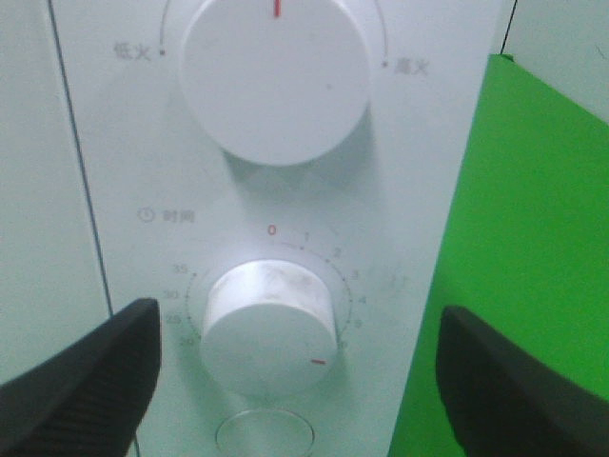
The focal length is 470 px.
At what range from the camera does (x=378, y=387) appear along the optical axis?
163 mm

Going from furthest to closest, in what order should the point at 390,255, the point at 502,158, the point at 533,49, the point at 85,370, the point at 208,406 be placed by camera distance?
the point at 533,49 > the point at 502,158 > the point at 208,406 > the point at 390,255 > the point at 85,370

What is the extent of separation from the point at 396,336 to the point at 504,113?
0.554m

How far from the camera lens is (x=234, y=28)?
0.088 meters

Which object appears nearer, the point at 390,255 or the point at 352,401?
the point at 390,255

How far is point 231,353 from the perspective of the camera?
0.127 m

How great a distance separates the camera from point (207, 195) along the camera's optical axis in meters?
0.121

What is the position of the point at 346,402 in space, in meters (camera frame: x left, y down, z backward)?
(-0.014, 0.066, -0.166)

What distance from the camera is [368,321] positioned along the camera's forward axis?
14.7cm

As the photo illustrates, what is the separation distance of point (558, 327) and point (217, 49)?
29.1cm

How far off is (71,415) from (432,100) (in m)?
0.096

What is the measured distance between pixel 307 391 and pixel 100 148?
10.3cm

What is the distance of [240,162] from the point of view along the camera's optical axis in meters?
0.117

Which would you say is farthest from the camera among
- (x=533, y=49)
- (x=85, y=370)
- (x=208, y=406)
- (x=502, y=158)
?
(x=533, y=49)

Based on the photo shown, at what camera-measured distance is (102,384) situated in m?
0.087

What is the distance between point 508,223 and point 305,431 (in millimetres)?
291

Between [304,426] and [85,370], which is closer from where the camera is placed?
[85,370]

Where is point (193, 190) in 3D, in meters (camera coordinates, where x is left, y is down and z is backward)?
(0.028, -0.005, -0.120)

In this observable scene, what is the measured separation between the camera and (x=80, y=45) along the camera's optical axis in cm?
10.2

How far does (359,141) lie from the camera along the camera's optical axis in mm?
116

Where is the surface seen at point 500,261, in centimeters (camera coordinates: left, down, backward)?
(-14.3, 3.7, -35.4)

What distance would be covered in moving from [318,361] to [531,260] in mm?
282
